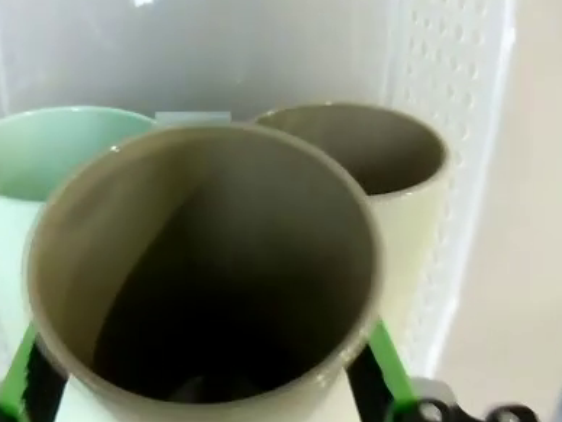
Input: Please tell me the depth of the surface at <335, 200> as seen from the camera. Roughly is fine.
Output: 128 millimetres
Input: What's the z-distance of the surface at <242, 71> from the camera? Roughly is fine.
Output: 261 millimetres
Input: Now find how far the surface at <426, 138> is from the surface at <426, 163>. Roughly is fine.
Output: 10 millimetres
